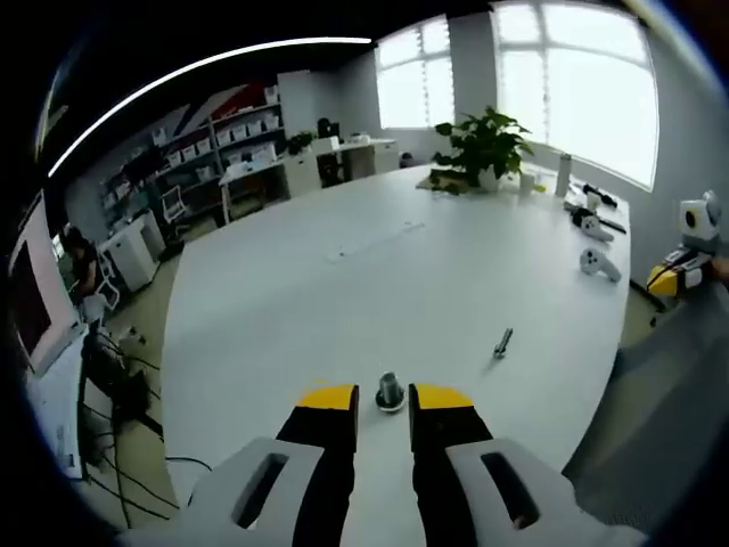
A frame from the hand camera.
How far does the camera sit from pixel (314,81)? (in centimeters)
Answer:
I'd say 387.2 cm.
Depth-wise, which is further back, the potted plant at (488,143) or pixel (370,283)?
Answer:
That's the potted plant at (488,143).
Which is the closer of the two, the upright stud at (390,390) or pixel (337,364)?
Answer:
The nearer one is the upright stud at (390,390).
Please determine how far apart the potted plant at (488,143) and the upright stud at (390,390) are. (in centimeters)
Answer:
My estimate is 90.2 cm.
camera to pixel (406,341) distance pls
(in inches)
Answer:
Estimated at 14.0 in.
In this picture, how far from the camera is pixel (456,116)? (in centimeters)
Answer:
Its depth is about 233.4 cm.
